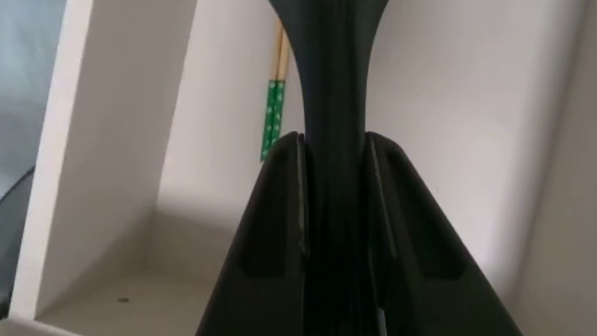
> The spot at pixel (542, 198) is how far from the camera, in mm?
around 357 mm
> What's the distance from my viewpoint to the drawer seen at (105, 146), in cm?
around 32.1 cm
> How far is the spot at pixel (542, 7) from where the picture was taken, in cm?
around 35.3 cm
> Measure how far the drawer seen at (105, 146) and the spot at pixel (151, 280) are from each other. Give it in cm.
around 13.7 cm
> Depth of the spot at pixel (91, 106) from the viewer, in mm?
around 297 mm
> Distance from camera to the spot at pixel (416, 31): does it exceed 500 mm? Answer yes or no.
no
